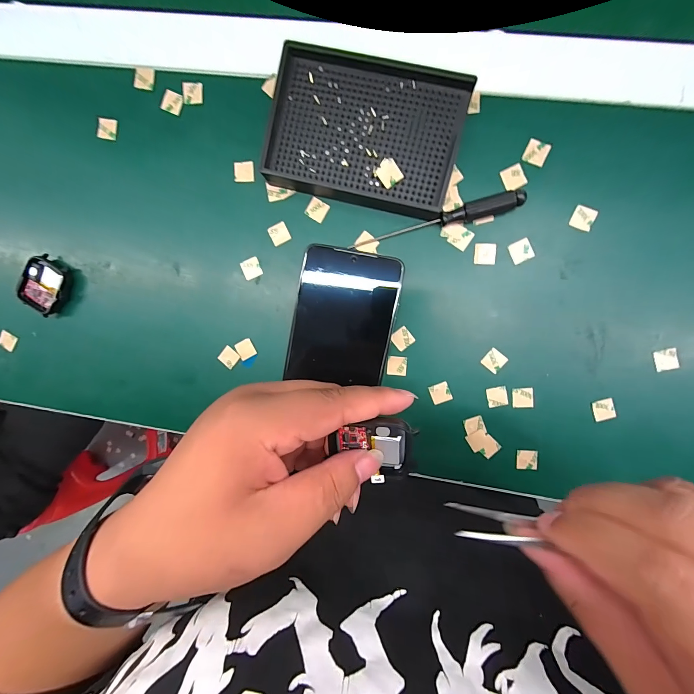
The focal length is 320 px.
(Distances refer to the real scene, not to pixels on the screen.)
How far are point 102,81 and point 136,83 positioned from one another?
0.028 meters

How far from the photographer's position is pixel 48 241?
11.19 inches

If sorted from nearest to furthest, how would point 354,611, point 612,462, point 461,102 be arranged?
point 354,611
point 461,102
point 612,462

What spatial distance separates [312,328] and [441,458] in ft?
0.492

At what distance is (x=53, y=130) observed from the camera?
0.875ft

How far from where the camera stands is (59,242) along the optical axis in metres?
0.283

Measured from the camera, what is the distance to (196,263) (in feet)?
0.882

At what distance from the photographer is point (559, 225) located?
0.236 m

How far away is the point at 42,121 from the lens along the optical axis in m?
0.267

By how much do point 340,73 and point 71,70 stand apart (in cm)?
22.2

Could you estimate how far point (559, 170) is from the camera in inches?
9.12

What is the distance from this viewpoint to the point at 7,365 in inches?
11.68

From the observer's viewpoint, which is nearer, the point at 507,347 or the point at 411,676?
the point at 411,676

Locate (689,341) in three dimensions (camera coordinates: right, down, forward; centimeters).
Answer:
(25.4, -0.4, 23.5)

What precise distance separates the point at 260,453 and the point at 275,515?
0.026 m

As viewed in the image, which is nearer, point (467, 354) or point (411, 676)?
point (411, 676)

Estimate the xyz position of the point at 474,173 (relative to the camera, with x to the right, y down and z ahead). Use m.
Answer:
(0.096, -0.131, 0.240)

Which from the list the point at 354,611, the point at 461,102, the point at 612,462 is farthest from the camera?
the point at 612,462

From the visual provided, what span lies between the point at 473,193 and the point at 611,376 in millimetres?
177

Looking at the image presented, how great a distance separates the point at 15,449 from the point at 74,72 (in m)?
0.583

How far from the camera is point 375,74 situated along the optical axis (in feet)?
0.742

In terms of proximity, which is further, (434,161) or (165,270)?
(165,270)

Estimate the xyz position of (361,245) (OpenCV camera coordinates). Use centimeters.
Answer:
(1.1, -8.1, 25.2)
